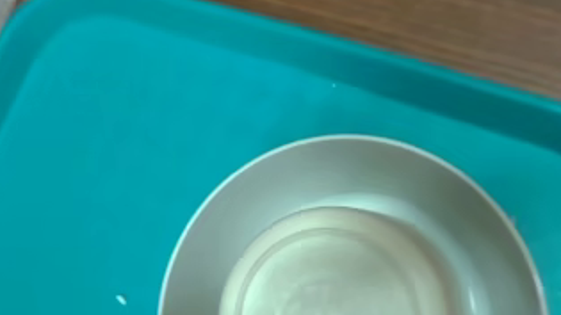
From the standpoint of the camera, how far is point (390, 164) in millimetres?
189

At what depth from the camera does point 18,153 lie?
0.284 meters

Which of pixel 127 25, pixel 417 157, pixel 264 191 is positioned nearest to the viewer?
pixel 417 157

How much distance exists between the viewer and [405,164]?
7.36 inches

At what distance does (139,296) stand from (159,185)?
4.8 cm

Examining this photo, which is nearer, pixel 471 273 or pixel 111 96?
pixel 471 273

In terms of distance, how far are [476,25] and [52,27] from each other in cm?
20.5

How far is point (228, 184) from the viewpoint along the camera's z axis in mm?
199

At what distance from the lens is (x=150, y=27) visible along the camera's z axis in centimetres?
27.9

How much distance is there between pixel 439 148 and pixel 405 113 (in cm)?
2.0

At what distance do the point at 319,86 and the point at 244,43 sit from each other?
4.0 cm

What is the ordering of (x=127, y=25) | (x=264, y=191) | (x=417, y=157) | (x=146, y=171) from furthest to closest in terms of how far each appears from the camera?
(x=127, y=25) → (x=146, y=171) → (x=264, y=191) → (x=417, y=157)

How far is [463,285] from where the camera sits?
201mm

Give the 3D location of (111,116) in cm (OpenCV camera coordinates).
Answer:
(-7.9, -1.9, 27.4)

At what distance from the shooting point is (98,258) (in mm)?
257

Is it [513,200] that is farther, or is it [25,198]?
[25,198]

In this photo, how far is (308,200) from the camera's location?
0.702 feet

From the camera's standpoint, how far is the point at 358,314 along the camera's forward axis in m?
0.213

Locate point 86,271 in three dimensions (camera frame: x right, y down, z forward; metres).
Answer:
(-0.085, 0.050, 0.257)

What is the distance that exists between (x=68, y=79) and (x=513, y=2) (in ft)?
0.690

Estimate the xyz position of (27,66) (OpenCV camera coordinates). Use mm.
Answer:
(-128, -46, 294)

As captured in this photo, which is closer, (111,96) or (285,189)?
(285,189)

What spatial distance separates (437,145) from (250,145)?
0.258 ft
